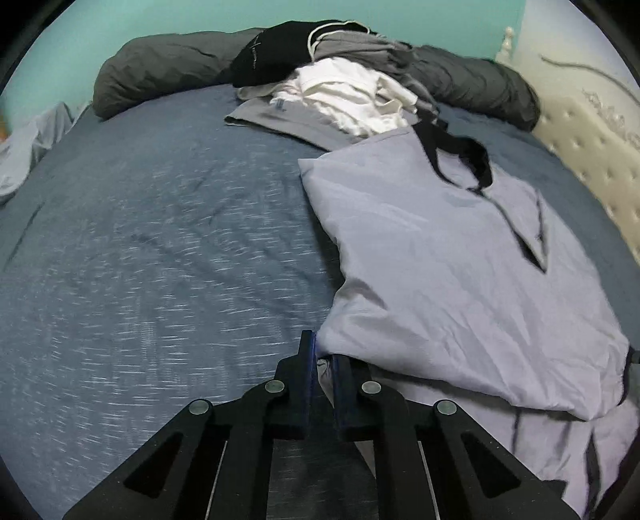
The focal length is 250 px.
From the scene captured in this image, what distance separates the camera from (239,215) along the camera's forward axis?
0.703 feet

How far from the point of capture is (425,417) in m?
0.063

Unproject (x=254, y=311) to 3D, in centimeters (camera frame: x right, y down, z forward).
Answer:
(-4.6, 2.8, 16.5)

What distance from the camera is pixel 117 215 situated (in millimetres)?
206

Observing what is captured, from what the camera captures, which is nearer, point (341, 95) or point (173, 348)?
point (173, 348)

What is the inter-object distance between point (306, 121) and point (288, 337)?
1.024 ft

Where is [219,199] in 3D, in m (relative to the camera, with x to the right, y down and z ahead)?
(-0.102, -0.072, 0.225)

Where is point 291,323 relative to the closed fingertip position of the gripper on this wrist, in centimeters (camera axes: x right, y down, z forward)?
(-2.0, 0.0, 3.4)

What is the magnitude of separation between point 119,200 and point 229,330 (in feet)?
0.785

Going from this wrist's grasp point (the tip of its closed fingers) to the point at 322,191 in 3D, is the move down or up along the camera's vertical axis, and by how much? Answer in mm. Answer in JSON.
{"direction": "up", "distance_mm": 99}

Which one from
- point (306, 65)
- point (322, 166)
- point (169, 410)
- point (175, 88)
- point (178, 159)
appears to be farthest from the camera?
point (175, 88)

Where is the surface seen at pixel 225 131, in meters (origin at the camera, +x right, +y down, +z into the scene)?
(-0.148, -0.216, 0.316)

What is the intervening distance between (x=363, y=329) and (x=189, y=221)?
0.615 feet

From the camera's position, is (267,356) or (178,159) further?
(178,159)

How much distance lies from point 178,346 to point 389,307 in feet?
0.456

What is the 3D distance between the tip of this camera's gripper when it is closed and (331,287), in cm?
5.8

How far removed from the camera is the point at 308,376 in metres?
0.082

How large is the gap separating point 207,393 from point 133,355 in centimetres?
6.6

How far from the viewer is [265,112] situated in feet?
1.058

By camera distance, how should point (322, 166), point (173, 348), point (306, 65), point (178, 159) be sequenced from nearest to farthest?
point (173, 348)
point (322, 166)
point (178, 159)
point (306, 65)

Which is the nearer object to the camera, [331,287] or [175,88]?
[331,287]

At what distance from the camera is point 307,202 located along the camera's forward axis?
9.11 inches

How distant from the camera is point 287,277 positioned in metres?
0.184

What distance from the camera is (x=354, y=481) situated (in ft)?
0.361

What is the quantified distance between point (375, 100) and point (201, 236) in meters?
0.359

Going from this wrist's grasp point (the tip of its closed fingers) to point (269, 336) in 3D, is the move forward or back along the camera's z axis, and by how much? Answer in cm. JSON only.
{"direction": "forward", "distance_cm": 2.6}

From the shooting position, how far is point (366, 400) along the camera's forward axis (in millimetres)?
71
